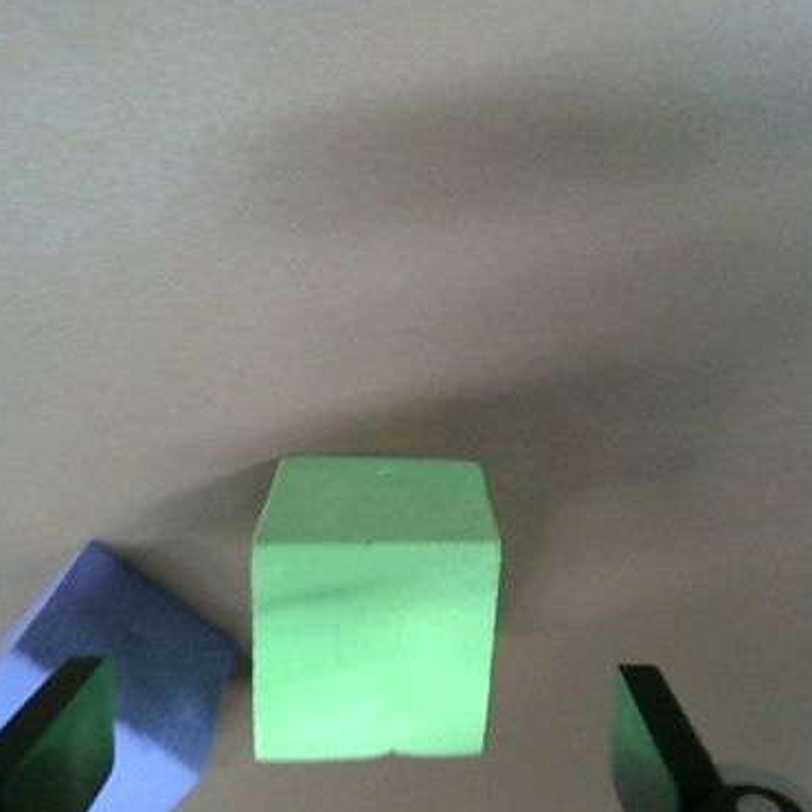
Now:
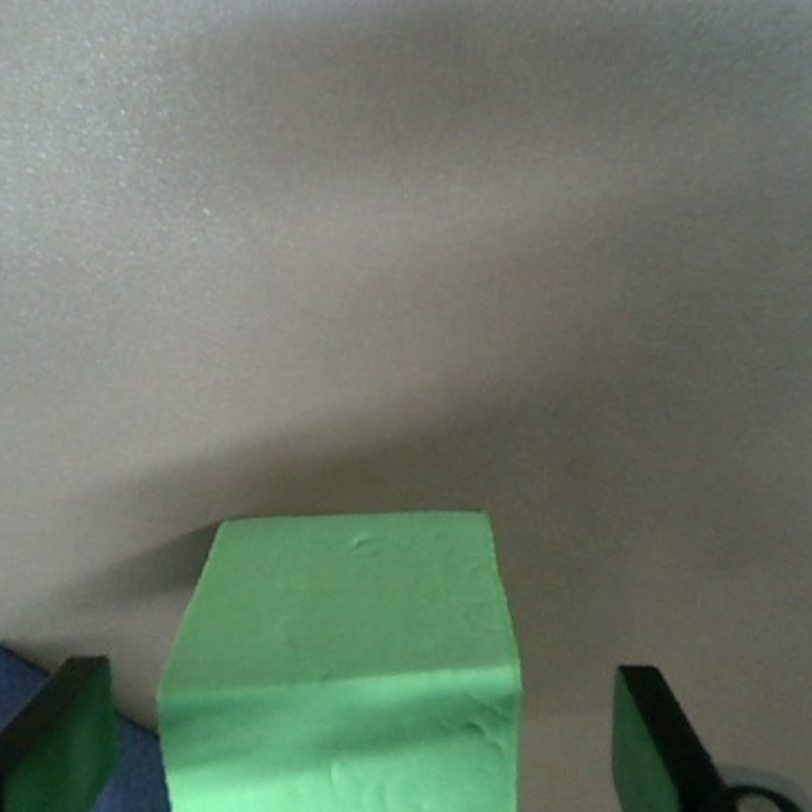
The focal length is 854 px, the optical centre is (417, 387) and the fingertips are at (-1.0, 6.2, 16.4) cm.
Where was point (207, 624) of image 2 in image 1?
[281, 510]
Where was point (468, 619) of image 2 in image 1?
[466, 519]
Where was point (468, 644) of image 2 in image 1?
[465, 531]
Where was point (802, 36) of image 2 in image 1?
[719, 130]
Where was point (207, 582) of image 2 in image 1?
[277, 489]
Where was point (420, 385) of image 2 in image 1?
[435, 363]
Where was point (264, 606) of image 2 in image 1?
[320, 504]
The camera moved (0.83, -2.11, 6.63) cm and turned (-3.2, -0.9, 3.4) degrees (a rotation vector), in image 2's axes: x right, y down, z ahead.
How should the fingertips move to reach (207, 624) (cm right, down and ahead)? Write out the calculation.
Same point in image 1: (281, 510)
Lens distortion: small
Corrected for the turn = (281, 510) rotated by (3.2, 0.9, -3.4) degrees = (302, 469)
Disparity in y = 469 − 624 = -155 px
Pixels from centre = 469 − 387 = 82 px
Depth = (focal length × move down − pixels from centre × move ahead) ÷ disparity = (854 × (-2.11) − 82 × 6.63) ÷ (-155) = (-1801.94 − 543.66) ÷ (-155) = -2345.6 ÷ (-155) = 15.1 cm
Right of the camera = (x − centre x) × depth ÷ focal length = (207 − 417) × 15.1 ÷ 854 = -3.7 cm
Down from the camera = (y − centre y) × depth ÷ focal length = (624 − 387) × 15.1 ÷ 854 = 4.2 cm
Offset = (right, down, depth) − fingertips = (-3.7, 4.2, 15.1) − (-1.0, 6.2, 16.4) = (-2.7, -2.0, -1.3) cm
Between the fingers? no
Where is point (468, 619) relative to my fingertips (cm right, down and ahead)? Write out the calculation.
Same point in image 1: (466, 519)
Lens distortion: small
Corrected for the turn = (466, 519) rotated by (3.2, 0.9, -3.4) degrees = (485, 467)
Disparity in y = 467 − 619 = -152 px
Pixels from centre = 467 − 387 = 80 px
Depth = (focal length × move down − pixels from centre × move ahead) ÷ disparity = (854 × (-2.11) − 80 × 6.63) ÷ (-152) = (-1801.94 − 530.4) ÷ (-152) = -2332.34 ÷ (-152) = 15.3 cm
Right of the camera = (x − centre x) × depth ÷ focal length = (468 − 417) × 15.3 ÷ 854 = 0.9 cm
Down from the camera = (y − centre y) × depth ÷ focal length = (619 − 387) × 15.3 ÷ 854 = 4.2 cm
Offset = (right, down, depth) − fingertips = (0.9, 4.2, 15.3) − (-1.0, 6.2, 16.4) = (1.9, -2.0, -1.1) cm
Between the fingers? no
